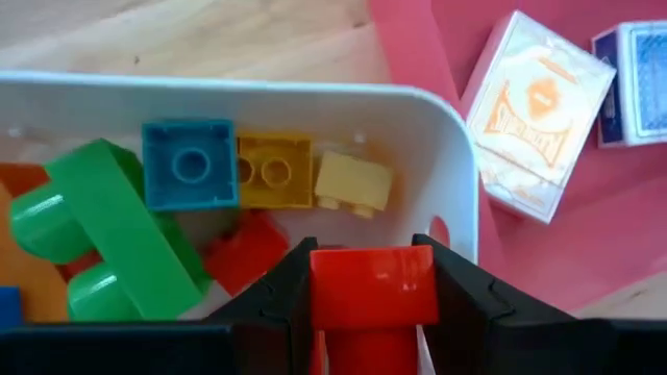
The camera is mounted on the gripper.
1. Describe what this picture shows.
A black gripper holds a red object over a white bin of colourful toy bricks, next to a red tray with two small card boxes in it.
2. Could you figure out which of the white tray located at (312, 99) and the red block located at (372, 286) is farther away?
The white tray is more distant.
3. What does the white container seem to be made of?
It seems to be made of smooth, hard plastic.
4. Guess how far pixel (336, 276) is from the lens.
It's about 7.8 cm away.
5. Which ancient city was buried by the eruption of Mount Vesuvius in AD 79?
Pompeii
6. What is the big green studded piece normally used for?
It is a toy block used for building things by joining it to other blocks.
